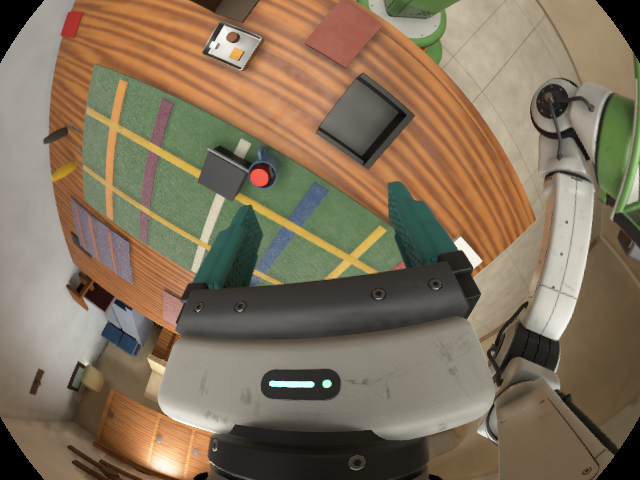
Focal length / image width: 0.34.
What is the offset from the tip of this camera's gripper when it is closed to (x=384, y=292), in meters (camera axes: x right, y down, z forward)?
(0.018, 0.036, -0.092)

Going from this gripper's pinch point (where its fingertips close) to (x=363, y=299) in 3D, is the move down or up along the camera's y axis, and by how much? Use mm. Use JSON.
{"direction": "down", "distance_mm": 38}

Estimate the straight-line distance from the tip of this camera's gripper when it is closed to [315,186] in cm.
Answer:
58.1

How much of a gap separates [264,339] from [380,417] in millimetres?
38

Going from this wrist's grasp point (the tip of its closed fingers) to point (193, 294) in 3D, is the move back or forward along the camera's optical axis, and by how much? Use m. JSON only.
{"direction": "back", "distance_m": 0.079}

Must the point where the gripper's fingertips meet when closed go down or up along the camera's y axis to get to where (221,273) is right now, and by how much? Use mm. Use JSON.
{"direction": "down", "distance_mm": 37}

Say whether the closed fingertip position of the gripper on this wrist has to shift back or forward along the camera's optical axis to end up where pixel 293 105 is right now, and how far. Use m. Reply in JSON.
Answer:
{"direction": "forward", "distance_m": 0.420}

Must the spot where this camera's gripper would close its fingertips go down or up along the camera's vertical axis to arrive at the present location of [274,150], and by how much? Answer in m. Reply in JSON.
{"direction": "up", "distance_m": 0.261}

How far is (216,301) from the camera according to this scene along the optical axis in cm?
6.9

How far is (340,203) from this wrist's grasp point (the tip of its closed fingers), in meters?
0.615

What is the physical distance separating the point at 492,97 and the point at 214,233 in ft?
6.402

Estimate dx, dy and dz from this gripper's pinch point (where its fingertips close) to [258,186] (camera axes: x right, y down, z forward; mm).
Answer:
(-188, -141, 487)

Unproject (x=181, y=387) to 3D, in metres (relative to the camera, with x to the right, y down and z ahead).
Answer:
(-0.039, 0.041, 0.043)

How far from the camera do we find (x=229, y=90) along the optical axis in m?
0.535

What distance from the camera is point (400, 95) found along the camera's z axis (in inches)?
20.93

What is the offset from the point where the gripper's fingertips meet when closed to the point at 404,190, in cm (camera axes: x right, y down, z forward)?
(5.0, -0.9, -2.8)

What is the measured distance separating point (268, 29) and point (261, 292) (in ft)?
2.389

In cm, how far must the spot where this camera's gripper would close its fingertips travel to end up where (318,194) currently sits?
59.2

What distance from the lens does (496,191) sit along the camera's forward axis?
0.686 m

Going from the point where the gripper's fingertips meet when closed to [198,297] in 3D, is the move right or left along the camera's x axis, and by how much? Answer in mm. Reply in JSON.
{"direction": "left", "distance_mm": 46}
